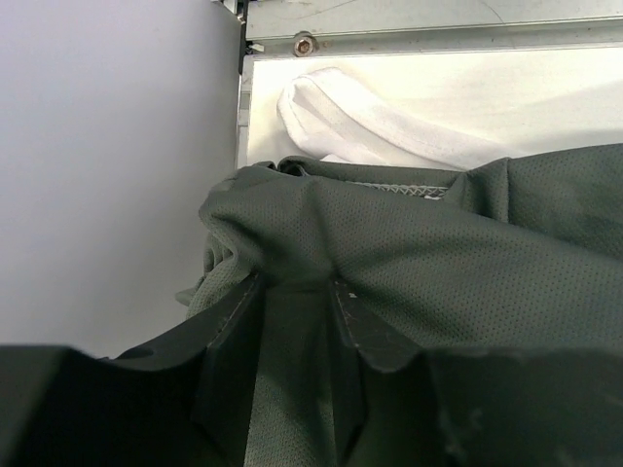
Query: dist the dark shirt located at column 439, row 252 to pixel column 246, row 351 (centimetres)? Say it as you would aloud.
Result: seven centimetres
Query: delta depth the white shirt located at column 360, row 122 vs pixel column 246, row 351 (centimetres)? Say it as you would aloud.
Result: five centimetres
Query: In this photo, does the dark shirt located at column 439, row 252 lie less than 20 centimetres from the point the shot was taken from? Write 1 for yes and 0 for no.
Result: 1
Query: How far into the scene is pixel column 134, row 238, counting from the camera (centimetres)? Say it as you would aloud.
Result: eighteen centimetres
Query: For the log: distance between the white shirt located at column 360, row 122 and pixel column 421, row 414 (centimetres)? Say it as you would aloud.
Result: fifteen centimetres
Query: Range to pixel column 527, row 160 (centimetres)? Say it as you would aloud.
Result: thirteen centimetres
